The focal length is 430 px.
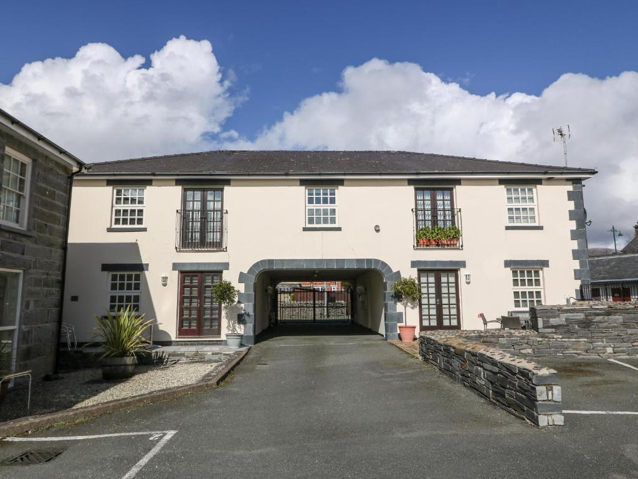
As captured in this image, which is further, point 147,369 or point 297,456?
point 147,369

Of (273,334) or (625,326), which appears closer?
(625,326)

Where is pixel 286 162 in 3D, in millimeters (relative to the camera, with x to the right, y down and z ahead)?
(-1293, -3042, 17078)

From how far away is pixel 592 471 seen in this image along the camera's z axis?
4188mm

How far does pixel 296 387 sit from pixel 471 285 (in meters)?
8.65

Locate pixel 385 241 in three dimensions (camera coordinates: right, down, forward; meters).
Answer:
(2.31, 0.05, 14.91)

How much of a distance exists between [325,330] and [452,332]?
8.33 metres

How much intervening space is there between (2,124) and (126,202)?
734cm

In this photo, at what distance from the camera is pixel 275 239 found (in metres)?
14.7

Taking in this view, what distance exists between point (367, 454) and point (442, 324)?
35.2 ft

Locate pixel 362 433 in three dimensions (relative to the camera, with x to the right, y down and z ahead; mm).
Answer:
(551, 2461, 5496)

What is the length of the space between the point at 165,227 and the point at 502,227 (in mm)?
11613

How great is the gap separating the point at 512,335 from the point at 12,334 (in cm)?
1130

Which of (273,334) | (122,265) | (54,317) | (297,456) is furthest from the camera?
(273,334)

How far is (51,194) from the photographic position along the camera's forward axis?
970 cm

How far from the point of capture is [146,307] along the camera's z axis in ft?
46.7

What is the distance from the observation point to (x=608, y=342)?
35.4 feet

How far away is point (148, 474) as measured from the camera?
14.3 feet

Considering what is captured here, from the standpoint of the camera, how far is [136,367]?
36.6 feet

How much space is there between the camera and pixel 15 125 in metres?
7.91

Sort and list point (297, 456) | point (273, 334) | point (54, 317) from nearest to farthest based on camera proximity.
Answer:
point (297, 456) < point (54, 317) < point (273, 334)

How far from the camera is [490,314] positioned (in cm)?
1471
